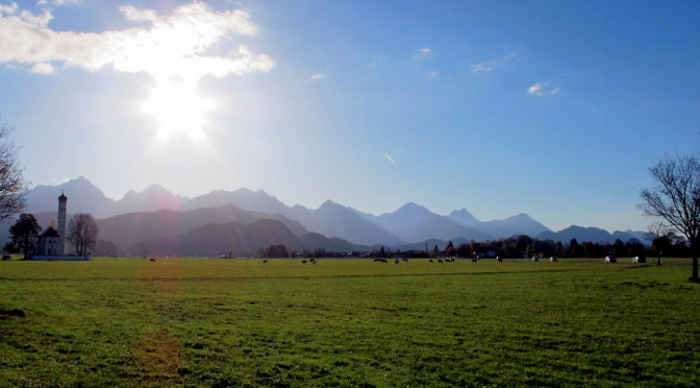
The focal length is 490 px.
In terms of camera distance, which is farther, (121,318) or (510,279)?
(510,279)

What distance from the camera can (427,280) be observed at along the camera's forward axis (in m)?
62.7

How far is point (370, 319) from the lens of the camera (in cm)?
2644

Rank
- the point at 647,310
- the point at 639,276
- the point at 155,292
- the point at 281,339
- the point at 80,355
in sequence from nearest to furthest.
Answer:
1. the point at 80,355
2. the point at 281,339
3. the point at 647,310
4. the point at 155,292
5. the point at 639,276

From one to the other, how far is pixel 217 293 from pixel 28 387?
2773 cm

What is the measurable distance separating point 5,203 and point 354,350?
2267cm

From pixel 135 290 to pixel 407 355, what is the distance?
32317 mm

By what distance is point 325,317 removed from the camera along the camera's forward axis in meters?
27.2

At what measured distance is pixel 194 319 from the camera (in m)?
25.6

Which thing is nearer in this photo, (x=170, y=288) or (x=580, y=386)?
(x=580, y=386)

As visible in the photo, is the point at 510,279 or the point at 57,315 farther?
the point at 510,279

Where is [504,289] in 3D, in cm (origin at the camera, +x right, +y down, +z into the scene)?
(1489, 918, 4675)

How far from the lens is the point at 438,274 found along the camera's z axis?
254 ft

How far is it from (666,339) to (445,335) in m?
9.38

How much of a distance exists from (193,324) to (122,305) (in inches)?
400

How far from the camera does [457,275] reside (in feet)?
241

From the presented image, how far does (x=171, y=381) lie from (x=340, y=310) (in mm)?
16744

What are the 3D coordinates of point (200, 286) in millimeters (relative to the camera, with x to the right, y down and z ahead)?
(-15142, 9338, 49188)

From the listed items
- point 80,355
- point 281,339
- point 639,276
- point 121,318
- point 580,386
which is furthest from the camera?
point 639,276

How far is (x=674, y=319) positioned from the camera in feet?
86.0

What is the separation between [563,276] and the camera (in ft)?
219

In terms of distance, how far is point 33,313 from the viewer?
82.5 feet

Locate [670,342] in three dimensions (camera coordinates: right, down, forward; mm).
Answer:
(13410, 6214, 20328)
